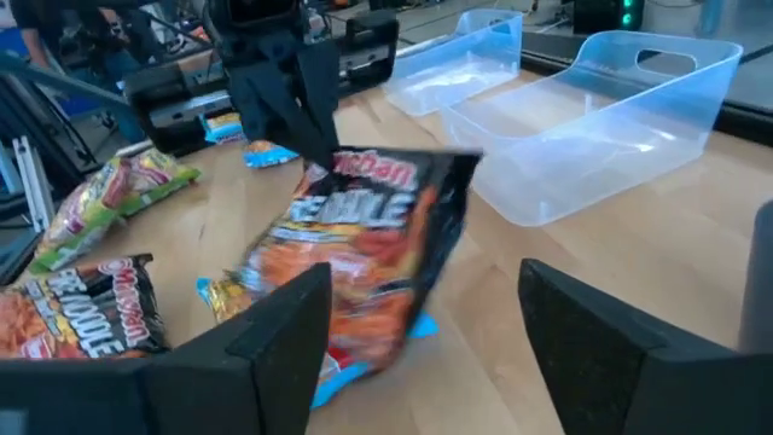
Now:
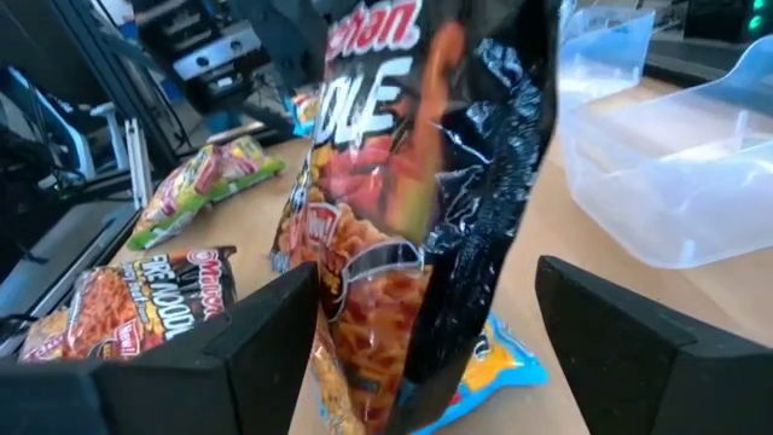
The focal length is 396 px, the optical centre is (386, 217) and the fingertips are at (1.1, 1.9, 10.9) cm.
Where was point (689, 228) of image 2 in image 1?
[544, 192]
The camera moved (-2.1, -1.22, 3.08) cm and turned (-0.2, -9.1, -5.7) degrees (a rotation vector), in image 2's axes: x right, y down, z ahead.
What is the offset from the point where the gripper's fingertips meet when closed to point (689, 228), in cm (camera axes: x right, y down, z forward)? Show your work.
In image 1: (544, 192)
Lens distortion: small
With the camera's turn undone = (544, 192) rotated by (0.2, 9.1, 5.7) degrees = (624, 209)
Disparity in x = 624 − 689 = -65 px
Pixels from centre = 624 − 386 = 238 px
Depth = (focal length × move right − pixels from centre × move ahead) / disparity = (396 × (-2.1) − 238 × 3.08) / (-65) = (-831.6 − 733.04) / (-65) = -1564.64 / (-65) = 24.1 cm
Right of the camera ≈ 18.7 cm
Down from the camera ≈ 0.7 cm
From the fingertips = (right, down, depth) − fingertips = (18.7, 0.7, 24.1) − (1.1, 1.9, 10.9) = (17.6, -1.2, 13.2) cm
Between the fingers? no
